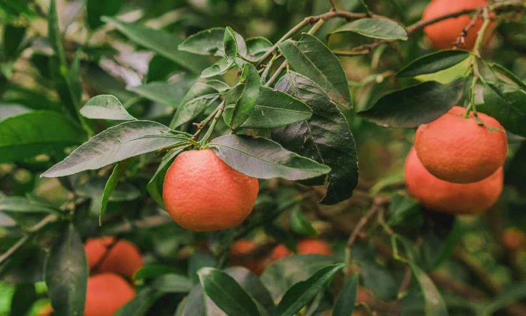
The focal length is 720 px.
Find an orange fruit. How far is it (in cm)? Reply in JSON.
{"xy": [451, 190], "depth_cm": 53.6}
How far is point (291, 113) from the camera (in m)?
0.40
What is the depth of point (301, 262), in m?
0.56
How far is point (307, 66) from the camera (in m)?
0.43
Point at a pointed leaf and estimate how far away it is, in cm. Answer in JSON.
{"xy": [116, 147], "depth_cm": 40.0}
